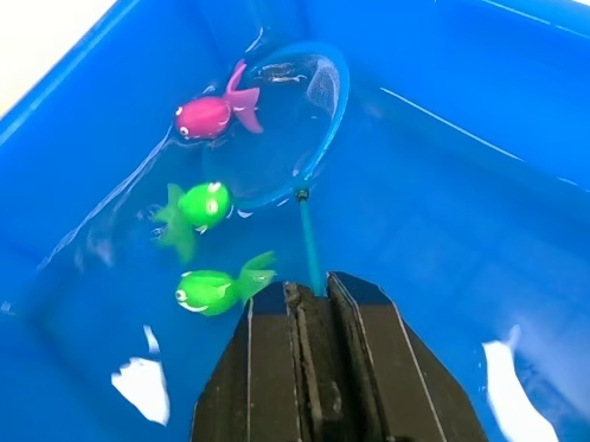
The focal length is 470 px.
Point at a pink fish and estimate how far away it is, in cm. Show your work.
Pixel: (204, 116)
Opposite edges: (187, 103), (257, 96)
Apparent size = √((257 − 187)² + (103 − 96)²) = 70 px
Physical size ≈ 3.0 cm
Depth = focal length × physical size / apparent size = 470 × 3.0 / 70 = 20.1 cm
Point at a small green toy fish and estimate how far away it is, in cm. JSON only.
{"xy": [201, 207], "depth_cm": 17.5}
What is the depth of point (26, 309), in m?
0.20
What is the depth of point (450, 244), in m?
0.16
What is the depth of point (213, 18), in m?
0.19
